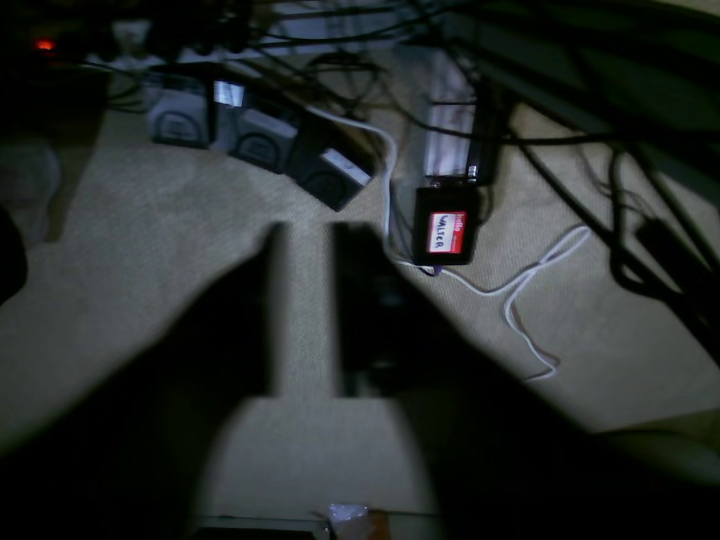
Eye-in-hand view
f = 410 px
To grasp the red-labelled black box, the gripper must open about 98 millimeters.
